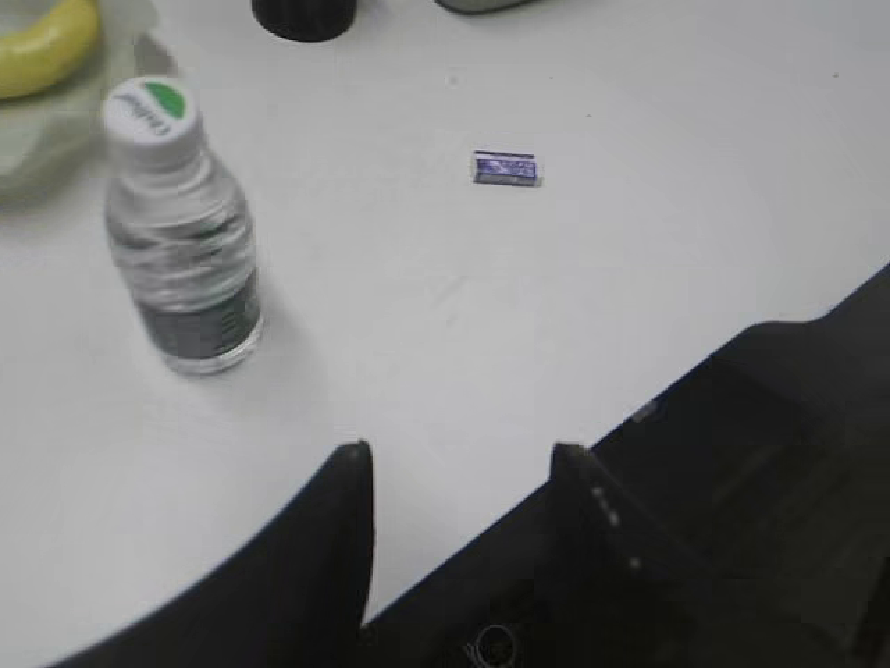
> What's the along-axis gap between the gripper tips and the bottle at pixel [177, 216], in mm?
152
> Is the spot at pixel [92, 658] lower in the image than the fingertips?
yes
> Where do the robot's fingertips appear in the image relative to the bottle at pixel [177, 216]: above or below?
below
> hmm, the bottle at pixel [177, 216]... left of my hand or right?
left
